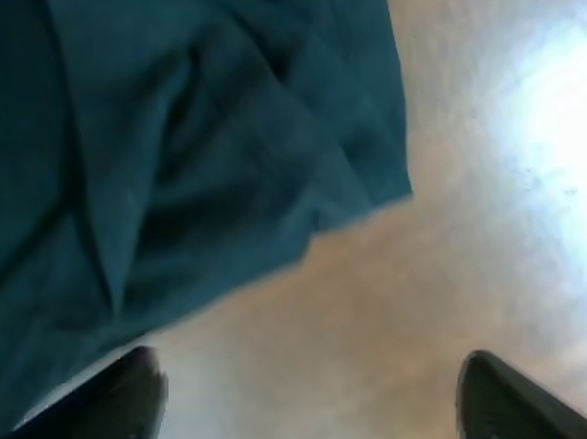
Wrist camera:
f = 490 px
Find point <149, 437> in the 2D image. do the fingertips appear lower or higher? higher
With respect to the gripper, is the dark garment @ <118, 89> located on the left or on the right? left
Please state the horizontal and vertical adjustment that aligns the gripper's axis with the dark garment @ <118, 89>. left: 2.8 inches and up: 1.3 inches
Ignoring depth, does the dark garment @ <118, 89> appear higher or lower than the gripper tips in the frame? higher
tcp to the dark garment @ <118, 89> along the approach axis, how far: 4.2 inches
